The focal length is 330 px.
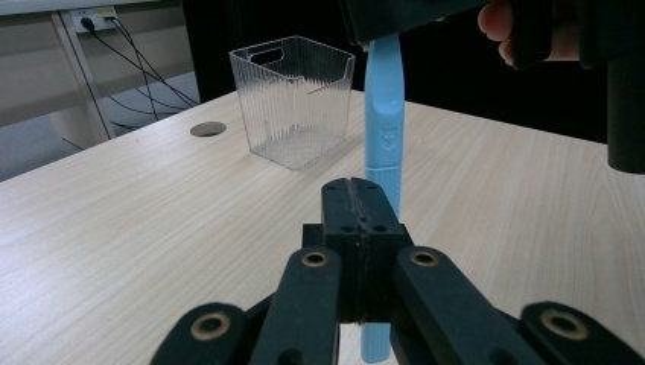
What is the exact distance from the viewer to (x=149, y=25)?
153.2 cm

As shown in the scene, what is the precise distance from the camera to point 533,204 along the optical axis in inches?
12.53

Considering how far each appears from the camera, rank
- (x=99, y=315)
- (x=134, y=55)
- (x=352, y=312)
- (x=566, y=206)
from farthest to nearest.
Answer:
(x=134, y=55) > (x=566, y=206) > (x=99, y=315) > (x=352, y=312)

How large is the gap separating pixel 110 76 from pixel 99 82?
53mm

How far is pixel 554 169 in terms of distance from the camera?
369 mm

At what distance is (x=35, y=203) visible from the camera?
12.55 inches

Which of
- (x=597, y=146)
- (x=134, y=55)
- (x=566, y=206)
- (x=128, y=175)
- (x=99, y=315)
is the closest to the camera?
(x=99, y=315)

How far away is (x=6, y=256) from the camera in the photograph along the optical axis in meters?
0.262

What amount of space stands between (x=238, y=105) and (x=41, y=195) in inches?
11.12

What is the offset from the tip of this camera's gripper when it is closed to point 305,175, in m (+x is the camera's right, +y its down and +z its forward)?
(-0.029, -0.015, 0.245)

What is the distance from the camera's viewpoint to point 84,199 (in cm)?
32.2

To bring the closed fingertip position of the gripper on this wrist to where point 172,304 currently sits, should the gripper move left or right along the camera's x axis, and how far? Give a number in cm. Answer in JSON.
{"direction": "left", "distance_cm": 11.2}

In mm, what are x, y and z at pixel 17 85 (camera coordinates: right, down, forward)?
(-1144, -363, 1230)

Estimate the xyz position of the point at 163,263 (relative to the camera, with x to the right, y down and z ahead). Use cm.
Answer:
(-12.4, 6.3, 25.5)

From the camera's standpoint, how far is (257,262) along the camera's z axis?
25.8cm

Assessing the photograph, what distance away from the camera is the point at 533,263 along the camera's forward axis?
0.256 metres

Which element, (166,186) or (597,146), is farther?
(597,146)

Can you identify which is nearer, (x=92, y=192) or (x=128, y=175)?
(x=92, y=192)

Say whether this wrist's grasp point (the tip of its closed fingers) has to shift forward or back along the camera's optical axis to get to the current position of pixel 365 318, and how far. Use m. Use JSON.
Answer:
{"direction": "back", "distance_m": 0.031}

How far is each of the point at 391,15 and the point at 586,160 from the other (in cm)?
41.9

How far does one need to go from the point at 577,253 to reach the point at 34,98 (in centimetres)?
172.3

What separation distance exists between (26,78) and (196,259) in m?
1.494

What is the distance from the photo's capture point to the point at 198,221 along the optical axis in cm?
29.7

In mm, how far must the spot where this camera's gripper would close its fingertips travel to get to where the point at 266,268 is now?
159

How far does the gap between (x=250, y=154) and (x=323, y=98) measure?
11.6 cm

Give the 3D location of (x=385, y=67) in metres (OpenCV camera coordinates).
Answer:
(0.019, -0.035, 0.101)

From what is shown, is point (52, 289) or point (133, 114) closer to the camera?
point (52, 289)
